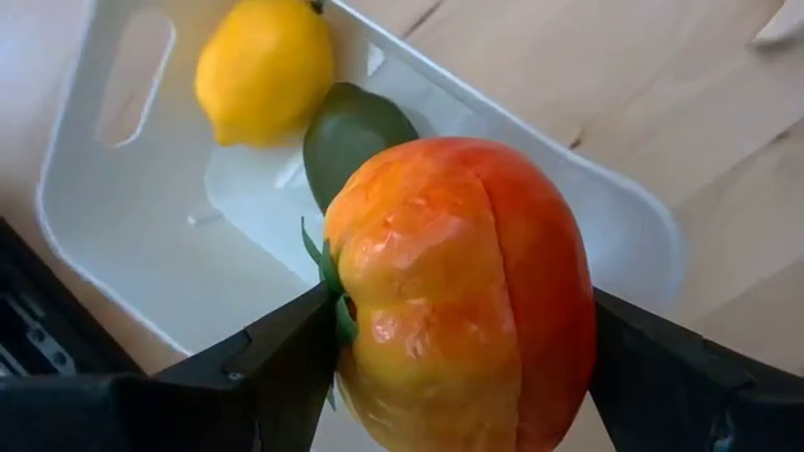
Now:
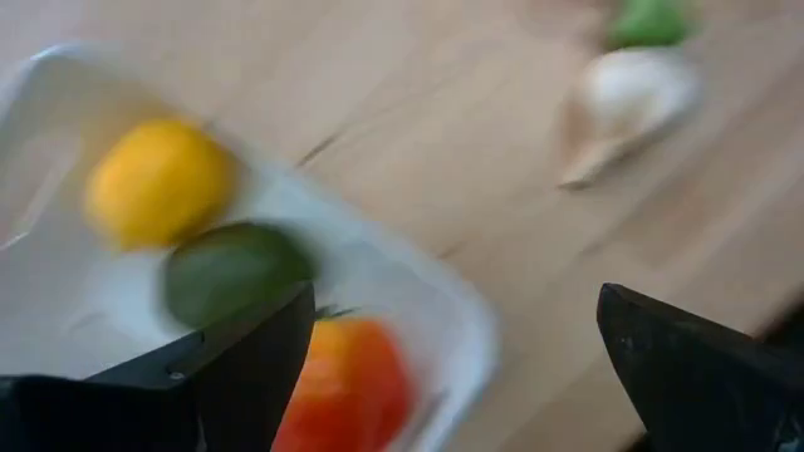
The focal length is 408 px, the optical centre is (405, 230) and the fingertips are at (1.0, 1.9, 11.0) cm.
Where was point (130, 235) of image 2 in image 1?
[244, 122]
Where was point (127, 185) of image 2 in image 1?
[236, 62]
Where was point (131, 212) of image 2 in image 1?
[242, 96]
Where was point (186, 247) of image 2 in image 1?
[312, 127]
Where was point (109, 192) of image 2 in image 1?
[219, 73]
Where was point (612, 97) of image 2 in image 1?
out of view
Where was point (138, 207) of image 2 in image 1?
[249, 90]
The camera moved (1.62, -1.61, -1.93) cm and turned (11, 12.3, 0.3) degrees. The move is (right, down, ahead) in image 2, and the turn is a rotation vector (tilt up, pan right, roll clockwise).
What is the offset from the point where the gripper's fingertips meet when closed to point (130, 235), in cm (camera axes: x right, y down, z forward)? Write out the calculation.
In image 1: (244, 122)
Lens distortion: small
Corrected for the turn = (244, 122) rotated by (-11, -12.3, -0.3) degrees = (139, 196)
Shift in y = 196 - 235 = -39 px
Pixels from centre = 196 - 230 = -34 px
Depth = (focal length · move down - pixels from centre · move ahead) / shift = (408 · (-1.61) - (-34) · (-1.93)) / (-39) = (-656.88 - 65.62) / (-39) = -722.5 / (-39) = 18.5 cm
Right of the camera ≈ -12.7 cm
Down from the camera ≈ 0.2 cm
From the fingertips = (right, down, depth) - fingertips = (-12.7, 0.2, 18.5) - (1.0, 1.9, 11.0) = (-13.7, -1.7, 7.5) cm
Between the fingers? no
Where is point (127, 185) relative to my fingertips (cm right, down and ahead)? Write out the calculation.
In image 1: (236, 62)
Lens distortion: small
Corrected for the turn = (236, 62) rotated by (-11, -12.3, -0.3) degrees = (136, 135)
Shift in y = 135 - 185 = -50 px
Pixels from centre = 135 - 230 = -95 px
Depth = (focal length · move down - pixels from centre · move ahead) / shift = (408 · (-1.61) - (-95) · (-1.93)) / (-50) = (-656.88 - 183.35) / (-50) = -840.23 / (-50) = 16.8 cm
Right of the camera ≈ -11.6 cm
Down from the camera ≈ -1.9 cm
From the fingertips = (right, down, depth) - fingertips = (-11.6, -1.9, 16.8) - (1.0, 1.9, 11.0) = (-12.6, -3.8, 5.8) cm
Between the fingers? no
